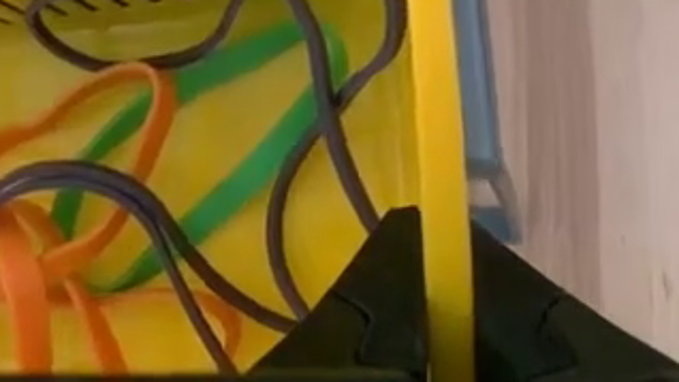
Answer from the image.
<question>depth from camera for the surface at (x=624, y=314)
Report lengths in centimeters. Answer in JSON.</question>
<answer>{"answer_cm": 25.5}</answer>
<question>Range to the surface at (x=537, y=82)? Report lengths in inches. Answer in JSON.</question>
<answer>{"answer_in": 10.9}</answer>
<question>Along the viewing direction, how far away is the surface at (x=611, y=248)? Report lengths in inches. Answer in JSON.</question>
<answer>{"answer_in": 10.2}</answer>
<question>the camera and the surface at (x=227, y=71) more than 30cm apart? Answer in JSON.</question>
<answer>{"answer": false}</answer>
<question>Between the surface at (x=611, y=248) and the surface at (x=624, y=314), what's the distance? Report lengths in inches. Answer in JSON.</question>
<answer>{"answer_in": 1.0}</answer>
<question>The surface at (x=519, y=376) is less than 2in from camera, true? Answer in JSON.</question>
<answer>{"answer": false}</answer>
